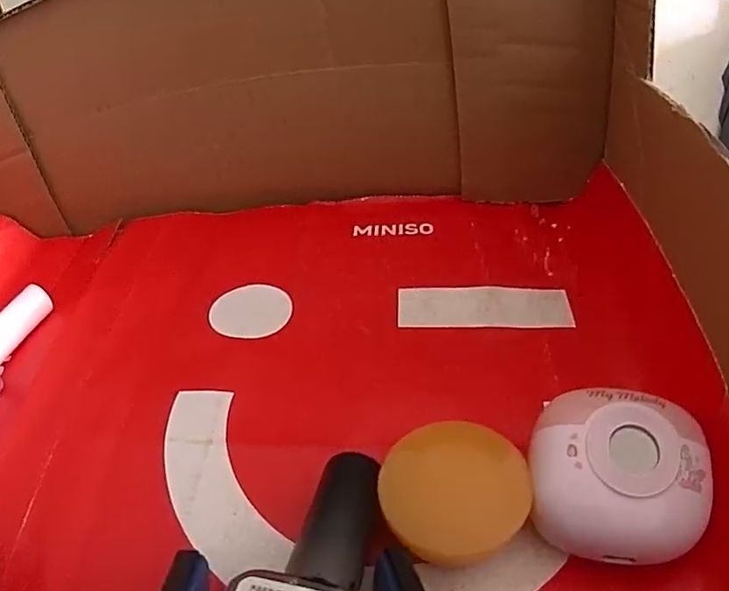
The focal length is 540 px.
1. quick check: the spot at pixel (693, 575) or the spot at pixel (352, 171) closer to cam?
spot at pixel (693, 575)
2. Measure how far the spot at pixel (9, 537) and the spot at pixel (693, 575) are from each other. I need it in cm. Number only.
20
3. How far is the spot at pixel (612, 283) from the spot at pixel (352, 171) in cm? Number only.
12
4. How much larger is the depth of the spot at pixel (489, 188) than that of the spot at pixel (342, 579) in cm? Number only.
14
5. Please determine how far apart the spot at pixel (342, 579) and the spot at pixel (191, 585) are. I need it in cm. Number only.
3
